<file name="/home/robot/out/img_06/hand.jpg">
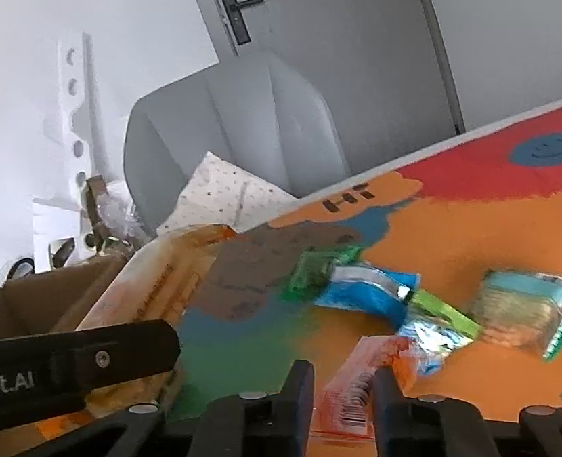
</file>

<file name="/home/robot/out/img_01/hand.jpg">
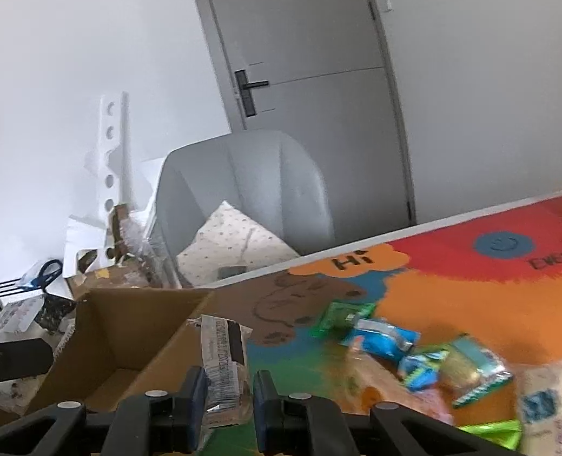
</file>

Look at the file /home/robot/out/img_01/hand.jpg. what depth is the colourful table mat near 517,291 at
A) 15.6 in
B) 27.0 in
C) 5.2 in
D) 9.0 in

A

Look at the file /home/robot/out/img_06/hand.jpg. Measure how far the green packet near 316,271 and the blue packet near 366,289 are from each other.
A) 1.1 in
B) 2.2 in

B

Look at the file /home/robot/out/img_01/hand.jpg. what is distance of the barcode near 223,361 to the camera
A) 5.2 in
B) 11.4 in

A

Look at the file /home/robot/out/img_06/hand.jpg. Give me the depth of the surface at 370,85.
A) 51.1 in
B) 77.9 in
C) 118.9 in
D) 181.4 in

B

